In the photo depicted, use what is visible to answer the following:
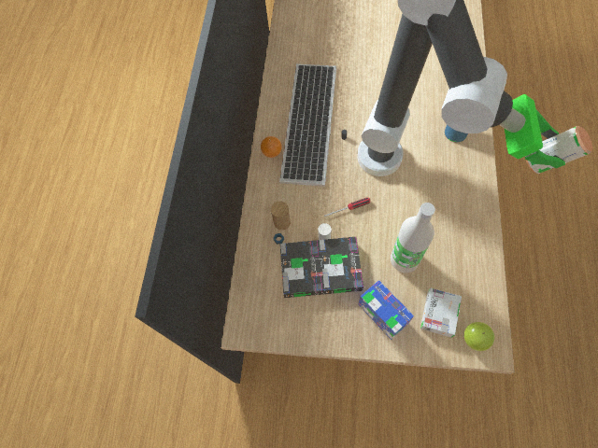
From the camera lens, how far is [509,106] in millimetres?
924

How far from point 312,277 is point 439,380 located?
965 mm

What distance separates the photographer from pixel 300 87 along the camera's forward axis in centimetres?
149.7

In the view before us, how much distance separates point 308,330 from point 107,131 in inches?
69.51

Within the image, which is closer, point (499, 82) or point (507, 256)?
point (499, 82)

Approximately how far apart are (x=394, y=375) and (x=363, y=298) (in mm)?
888

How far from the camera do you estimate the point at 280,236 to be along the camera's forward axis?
130.2cm

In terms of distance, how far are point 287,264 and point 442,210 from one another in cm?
45.5

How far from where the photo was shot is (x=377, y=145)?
1254 millimetres

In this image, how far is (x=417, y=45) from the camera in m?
0.939

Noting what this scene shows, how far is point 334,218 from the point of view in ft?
4.344

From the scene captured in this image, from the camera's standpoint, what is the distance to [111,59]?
265.2 centimetres

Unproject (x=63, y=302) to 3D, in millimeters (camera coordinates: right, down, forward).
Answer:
(-1024, 343, 2084)

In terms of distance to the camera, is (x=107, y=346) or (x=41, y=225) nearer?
(x=107, y=346)

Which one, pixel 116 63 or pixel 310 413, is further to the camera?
pixel 116 63

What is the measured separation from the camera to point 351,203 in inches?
52.20

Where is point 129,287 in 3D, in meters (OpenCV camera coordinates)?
(-0.742, 0.276, 2.100)
